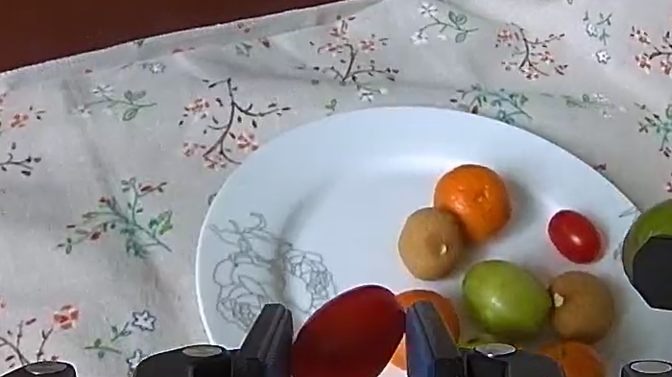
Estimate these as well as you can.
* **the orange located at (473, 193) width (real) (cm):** 3.3
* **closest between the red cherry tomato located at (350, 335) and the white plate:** red cherry tomato
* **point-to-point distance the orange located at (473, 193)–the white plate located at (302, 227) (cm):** 7.3
